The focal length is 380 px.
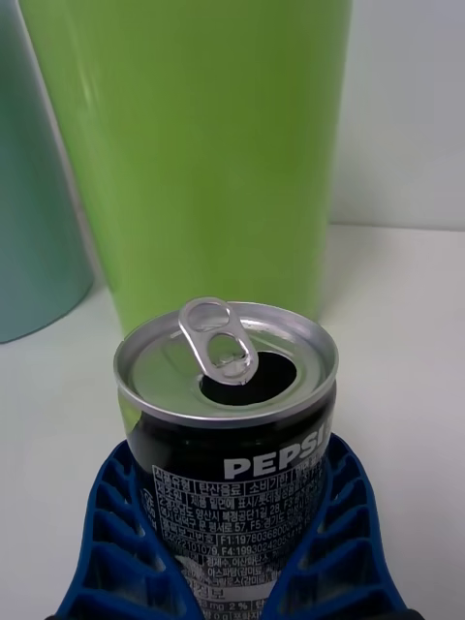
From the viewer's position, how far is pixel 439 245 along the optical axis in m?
0.356

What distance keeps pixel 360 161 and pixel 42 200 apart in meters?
0.285

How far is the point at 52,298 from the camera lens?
11.34 inches

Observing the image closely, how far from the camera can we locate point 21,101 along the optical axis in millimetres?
238

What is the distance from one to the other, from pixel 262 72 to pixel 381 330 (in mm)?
182

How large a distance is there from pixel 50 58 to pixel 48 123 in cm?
13.4

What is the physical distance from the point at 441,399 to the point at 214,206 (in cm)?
16.3

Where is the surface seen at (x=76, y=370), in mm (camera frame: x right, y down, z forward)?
(-99, 38, 248)

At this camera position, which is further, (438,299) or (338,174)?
(338,174)

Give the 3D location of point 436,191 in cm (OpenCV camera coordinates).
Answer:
(20.0, -11.7, 36.2)

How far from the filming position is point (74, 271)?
0.306 metres

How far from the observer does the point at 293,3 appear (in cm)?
13.8

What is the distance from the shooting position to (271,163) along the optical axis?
17.0 centimetres

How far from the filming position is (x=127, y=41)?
0.447ft

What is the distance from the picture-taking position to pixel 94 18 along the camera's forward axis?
0.441 ft

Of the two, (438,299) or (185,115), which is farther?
(438,299)

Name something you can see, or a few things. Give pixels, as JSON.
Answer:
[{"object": "can", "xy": [227, 427]}]

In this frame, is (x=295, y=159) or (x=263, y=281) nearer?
(x=295, y=159)
